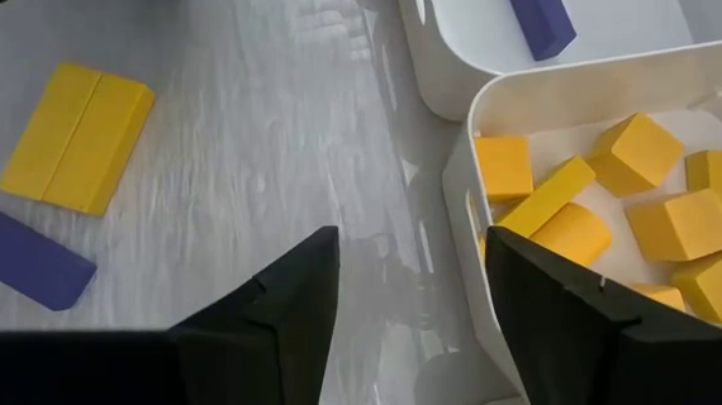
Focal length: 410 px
How far forward must the end effector still travel before its fingertips come level with the purple block located at (20, 253)?
a) 15.0 cm
b) 26.6 cm
c) 8.5 cm
d) 47.1 cm
=> c)
Up or down, in the image from the gripper's camera, to point the fingers at the purple block located at (20, 253)?
a) down
b) up
=> a)
How far should the hand move laterally to line up with the yellow block located at (77, 137)?
a) 16.5 cm right
b) 16.5 cm left
=> b)
If the end effector travels 5 cm straight along where it's pointed, does it stop short of the yellow block located at (77, 137)?
a) No
b) Yes
=> b)
Do we move right or left to line up with the purple block located at (20, 253)?
a) right
b) left
=> b)
